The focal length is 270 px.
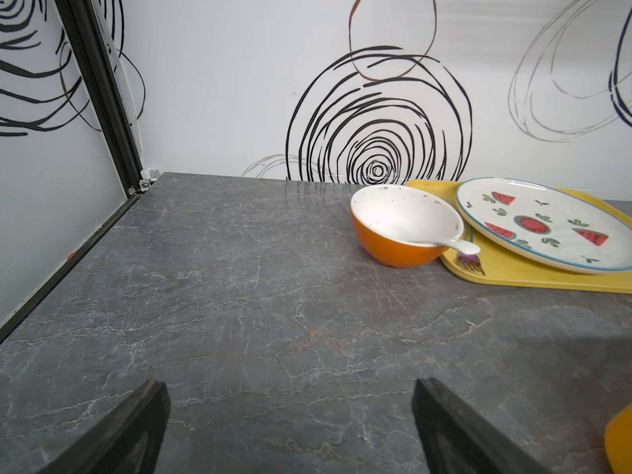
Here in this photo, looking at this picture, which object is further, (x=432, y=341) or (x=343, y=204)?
(x=343, y=204)

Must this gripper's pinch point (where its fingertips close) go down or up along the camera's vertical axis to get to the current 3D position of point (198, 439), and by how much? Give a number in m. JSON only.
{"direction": "down", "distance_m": 0.074}

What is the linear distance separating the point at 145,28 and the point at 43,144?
0.688 ft

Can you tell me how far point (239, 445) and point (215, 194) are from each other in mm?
321

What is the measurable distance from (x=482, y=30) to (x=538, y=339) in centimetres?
38.1

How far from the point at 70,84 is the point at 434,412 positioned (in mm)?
507

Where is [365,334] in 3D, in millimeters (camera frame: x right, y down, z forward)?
(43, 82, 244)

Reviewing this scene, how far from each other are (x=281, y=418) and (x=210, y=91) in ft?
1.41

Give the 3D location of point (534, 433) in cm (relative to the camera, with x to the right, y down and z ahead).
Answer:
(15.1, 12.8, 19.9)

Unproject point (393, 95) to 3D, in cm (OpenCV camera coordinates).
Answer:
(11.8, -20.7, 43.3)

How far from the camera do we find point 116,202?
0.42 meters

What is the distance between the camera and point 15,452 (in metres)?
0.15

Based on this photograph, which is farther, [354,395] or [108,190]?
[108,190]

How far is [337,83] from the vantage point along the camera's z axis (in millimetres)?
419

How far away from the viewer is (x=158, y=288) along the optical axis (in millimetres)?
254

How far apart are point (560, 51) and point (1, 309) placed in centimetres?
77.0

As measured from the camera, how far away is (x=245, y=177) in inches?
17.97

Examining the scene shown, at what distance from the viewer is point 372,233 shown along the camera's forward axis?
273 mm

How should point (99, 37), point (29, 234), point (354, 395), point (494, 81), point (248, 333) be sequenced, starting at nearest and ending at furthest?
point (354, 395), point (248, 333), point (29, 234), point (99, 37), point (494, 81)

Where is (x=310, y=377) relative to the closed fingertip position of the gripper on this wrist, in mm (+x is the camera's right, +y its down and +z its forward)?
(5, 52, 114)

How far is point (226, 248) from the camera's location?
31.0 cm

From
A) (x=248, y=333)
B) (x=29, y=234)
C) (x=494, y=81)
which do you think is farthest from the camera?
(x=494, y=81)

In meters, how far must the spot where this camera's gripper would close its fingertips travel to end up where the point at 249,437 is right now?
0.11

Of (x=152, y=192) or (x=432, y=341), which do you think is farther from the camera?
(x=152, y=192)

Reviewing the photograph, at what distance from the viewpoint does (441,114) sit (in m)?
0.45

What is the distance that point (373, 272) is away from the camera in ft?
1.00

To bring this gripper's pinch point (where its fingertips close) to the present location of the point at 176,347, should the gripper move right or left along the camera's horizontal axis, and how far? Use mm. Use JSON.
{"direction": "left", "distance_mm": 108}
